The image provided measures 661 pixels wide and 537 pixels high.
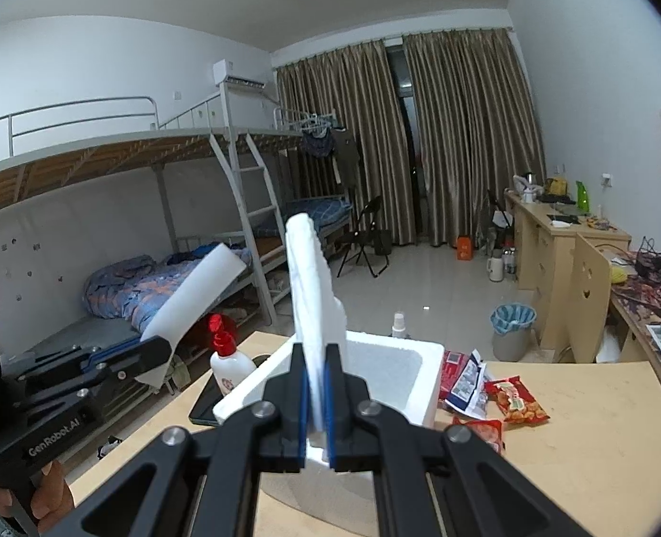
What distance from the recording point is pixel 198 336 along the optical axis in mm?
1800

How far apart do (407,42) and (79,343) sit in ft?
14.019

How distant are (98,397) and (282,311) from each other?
233.1cm

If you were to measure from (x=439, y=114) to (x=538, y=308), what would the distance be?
2.464 m

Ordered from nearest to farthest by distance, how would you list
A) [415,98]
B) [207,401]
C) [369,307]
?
[207,401] → [369,307] → [415,98]

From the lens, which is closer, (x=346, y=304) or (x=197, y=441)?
(x=197, y=441)

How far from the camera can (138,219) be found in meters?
2.065

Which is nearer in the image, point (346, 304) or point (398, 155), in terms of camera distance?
point (346, 304)

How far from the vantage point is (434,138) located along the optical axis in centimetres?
304.0

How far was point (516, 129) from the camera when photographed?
2568 mm

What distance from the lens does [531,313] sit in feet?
4.421

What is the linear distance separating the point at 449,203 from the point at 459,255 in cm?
67.0

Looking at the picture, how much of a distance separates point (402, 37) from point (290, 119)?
6.369ft

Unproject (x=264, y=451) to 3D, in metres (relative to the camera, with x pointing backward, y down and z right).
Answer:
(-0.065, 0.048, -0.017)

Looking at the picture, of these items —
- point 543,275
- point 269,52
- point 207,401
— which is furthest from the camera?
point 269,52

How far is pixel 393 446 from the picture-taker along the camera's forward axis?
2.42 inches

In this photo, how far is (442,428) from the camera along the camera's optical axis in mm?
347

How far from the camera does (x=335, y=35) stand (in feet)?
9.899

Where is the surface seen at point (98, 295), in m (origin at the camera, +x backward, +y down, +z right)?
(-1.492, 0.174, -1.540)

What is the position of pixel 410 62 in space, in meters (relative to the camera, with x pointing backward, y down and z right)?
(-2.776, -2.473, 0.999)

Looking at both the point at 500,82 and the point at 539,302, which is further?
the point at 500,82

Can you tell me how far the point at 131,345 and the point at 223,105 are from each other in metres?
2.021

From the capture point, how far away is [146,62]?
1.850m
